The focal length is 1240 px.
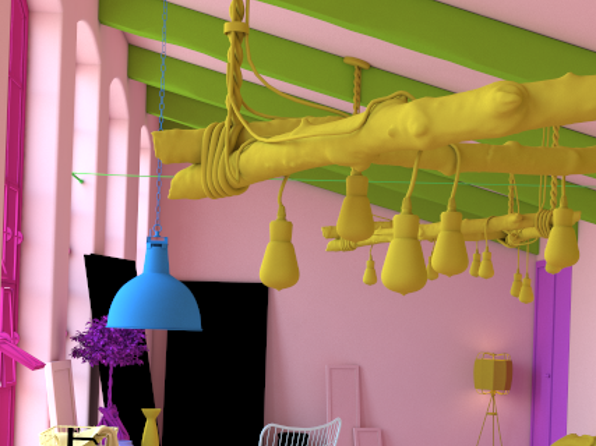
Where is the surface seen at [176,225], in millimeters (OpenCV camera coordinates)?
(-1413, 31, 14509)

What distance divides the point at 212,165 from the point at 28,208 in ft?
14.0

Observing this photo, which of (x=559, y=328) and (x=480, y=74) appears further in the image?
(x=559, y=328)

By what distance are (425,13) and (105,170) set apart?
11.4 feet

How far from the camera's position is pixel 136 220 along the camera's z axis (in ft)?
39.5

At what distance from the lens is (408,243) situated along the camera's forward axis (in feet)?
8.79

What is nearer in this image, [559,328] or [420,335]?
[559,328]

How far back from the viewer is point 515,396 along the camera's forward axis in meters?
14.5

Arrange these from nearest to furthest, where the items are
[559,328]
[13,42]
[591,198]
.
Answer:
[13,42] → [591,198] → [559,328]

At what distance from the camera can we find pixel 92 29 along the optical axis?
8.67m

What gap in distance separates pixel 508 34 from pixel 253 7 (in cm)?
207

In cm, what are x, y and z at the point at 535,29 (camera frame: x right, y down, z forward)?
(131, -106, 690)

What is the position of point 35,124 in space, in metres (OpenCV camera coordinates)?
(-1.53, -0.57, 7.34)

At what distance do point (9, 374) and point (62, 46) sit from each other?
1941 millimetres

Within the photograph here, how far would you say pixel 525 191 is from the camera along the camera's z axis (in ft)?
35.9

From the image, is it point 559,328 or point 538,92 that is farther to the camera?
point 559,328

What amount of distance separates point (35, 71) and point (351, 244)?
258 centimetres

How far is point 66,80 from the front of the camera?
7.55m

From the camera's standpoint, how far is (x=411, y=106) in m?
2.61

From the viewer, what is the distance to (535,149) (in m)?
3.49

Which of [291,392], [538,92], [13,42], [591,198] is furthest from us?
[291,392]

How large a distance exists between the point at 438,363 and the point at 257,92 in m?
4.95

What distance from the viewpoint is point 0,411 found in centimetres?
689
